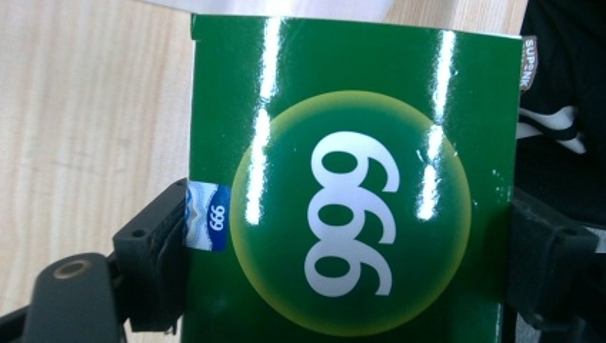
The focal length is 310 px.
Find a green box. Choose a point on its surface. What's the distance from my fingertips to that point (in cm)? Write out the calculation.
Where the fingertips would meet: at (329, 192), depth ≈ 11.4 cm
Green box: at (355, 116), depth ≈ 7.1 cm
Ahead = object depth - fingertip depth = 7.1 - 11.4 = -4.3 cm
Right of the fingertips ≈ 0.2 cm
Down from the fingertips ≈ -2.0 cm
Distance = √(ahead² + right² + down²) = √((-4.3)² + 0.2² + (-2.0)²) = 4.7 cm
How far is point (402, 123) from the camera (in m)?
0.071
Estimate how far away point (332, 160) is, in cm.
7.1
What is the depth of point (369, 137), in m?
0.071
